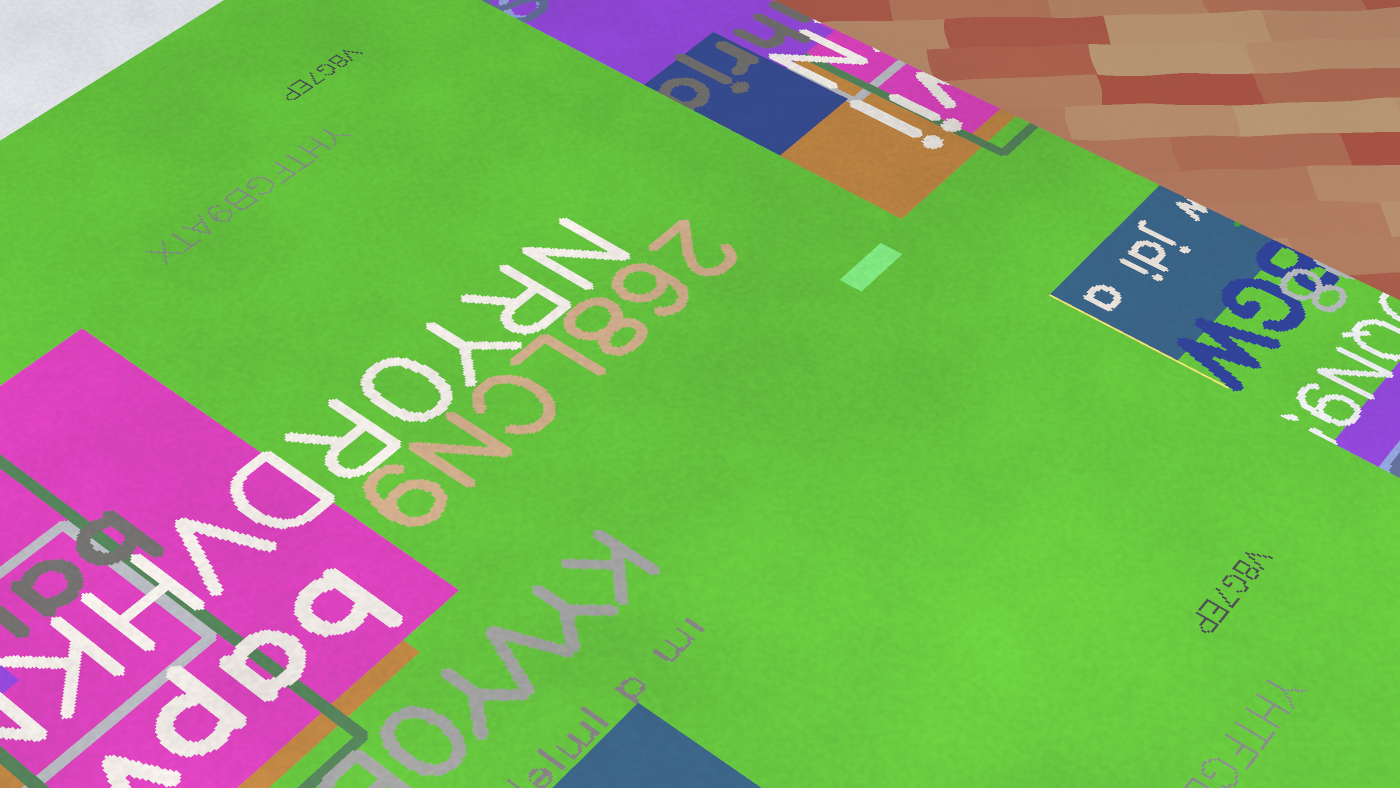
1. Estimate depth: the spot at (116, 518).
It's roughly 259 millimetres from the lens.
2. Estimate depth: the spot at (317, 547).
It's roughly 256 millimetres from the lens.
3. Estimate depth: the spot at (806, 616).
It's roughly 248 millimetres from the lens.
4. Estimate depth: the spot at (1150, 197).
It's roughly 297 millimetres from the lens.
5. Estimate depth: the spot at (1120, 299).
It's roughly 283 millimetres from the lens.
6. Estimate depth: the spot at (314, 258).
It's roughly 291 millimetres from the lens.
